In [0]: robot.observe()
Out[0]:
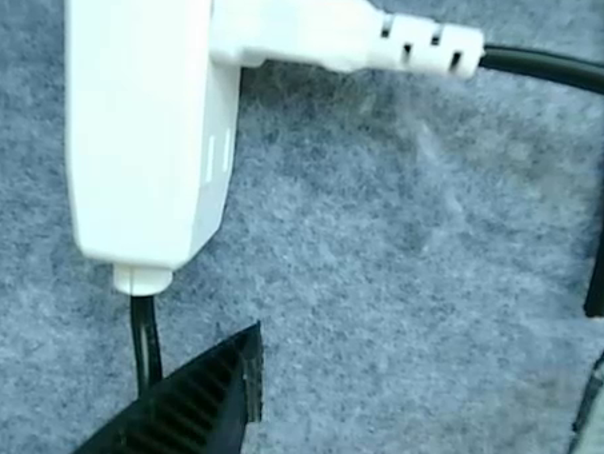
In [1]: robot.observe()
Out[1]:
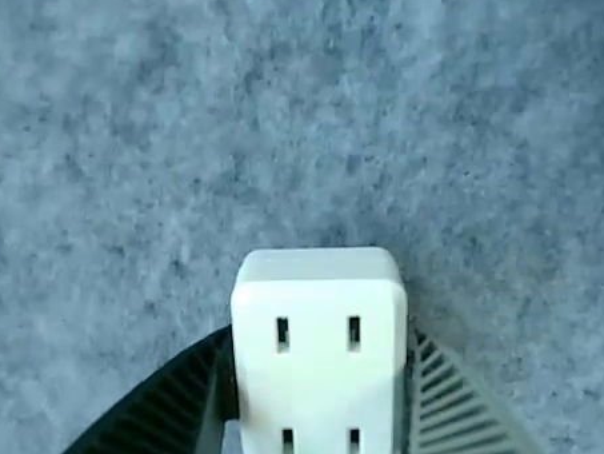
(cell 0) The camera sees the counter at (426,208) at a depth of 4.5 inches.
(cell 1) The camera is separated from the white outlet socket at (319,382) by 4.5 inches.
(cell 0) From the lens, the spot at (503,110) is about 4.3 inches away.
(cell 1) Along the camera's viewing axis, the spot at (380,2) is 4.2 inches out.
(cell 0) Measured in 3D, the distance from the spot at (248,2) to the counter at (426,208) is 2.0 inches.
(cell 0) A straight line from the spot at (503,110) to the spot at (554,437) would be 2.6 inches long.
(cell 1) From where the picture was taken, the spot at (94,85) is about 4.4 inches away.
